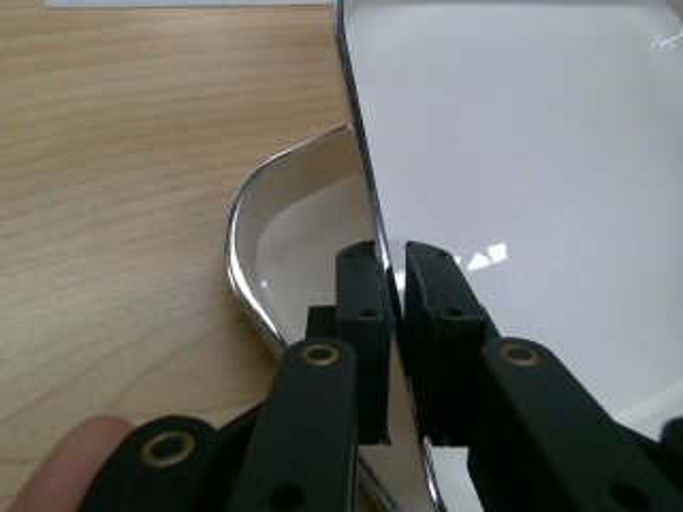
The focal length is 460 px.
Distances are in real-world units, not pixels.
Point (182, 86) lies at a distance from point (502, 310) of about 12 cm.
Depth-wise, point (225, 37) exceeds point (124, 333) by 5 cm.
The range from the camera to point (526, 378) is 6 cm.
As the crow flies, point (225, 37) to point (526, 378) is 16 cm.
